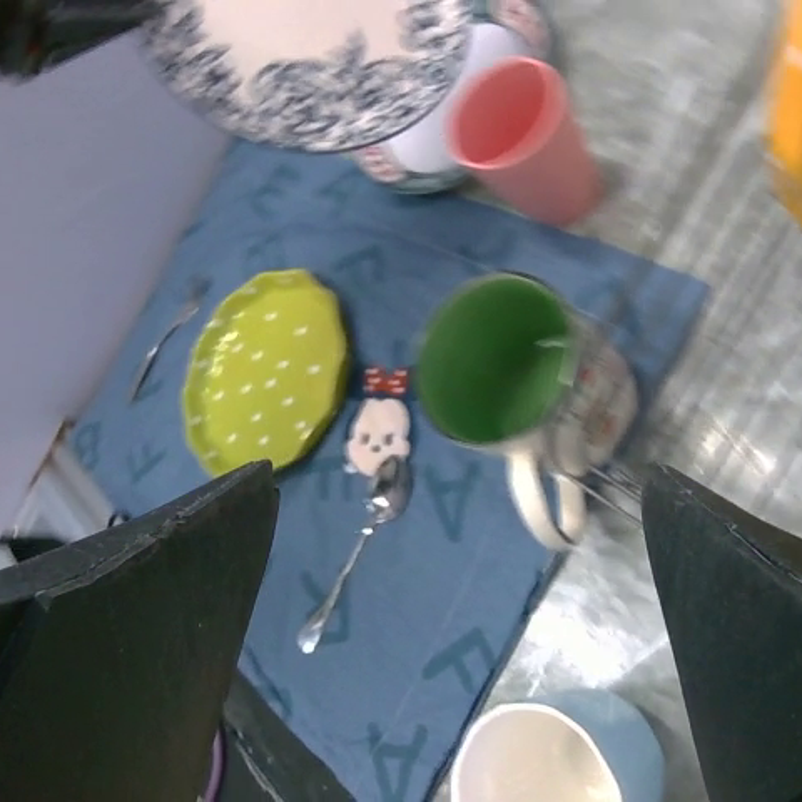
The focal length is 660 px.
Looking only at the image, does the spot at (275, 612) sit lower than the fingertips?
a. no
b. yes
b. yes
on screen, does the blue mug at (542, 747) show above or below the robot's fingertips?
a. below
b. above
a. below
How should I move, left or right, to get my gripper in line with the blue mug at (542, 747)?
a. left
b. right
b. right
